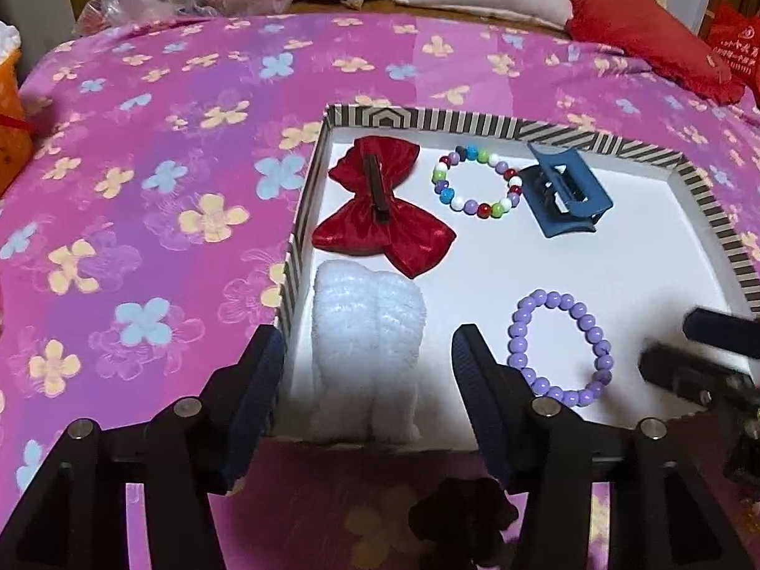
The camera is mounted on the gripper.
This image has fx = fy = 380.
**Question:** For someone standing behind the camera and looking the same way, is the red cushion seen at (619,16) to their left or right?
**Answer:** Right

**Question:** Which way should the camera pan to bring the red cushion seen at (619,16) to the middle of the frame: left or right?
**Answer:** Right

